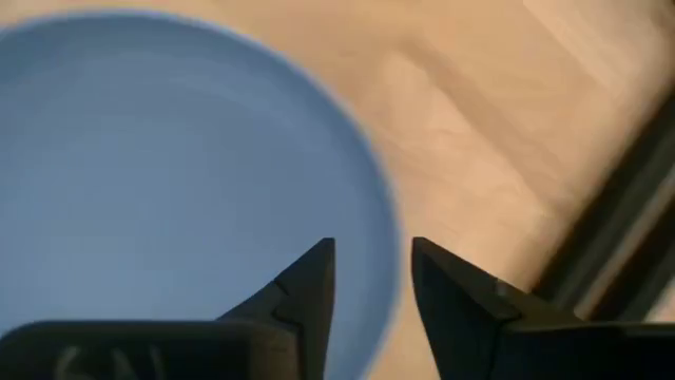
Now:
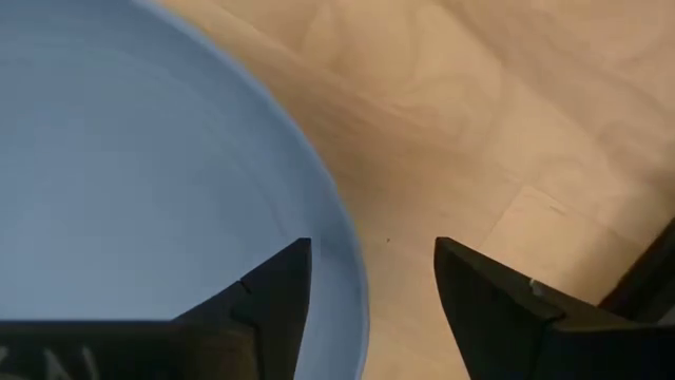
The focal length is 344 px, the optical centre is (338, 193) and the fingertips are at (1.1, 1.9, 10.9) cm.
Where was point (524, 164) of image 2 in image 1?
[482, 190]
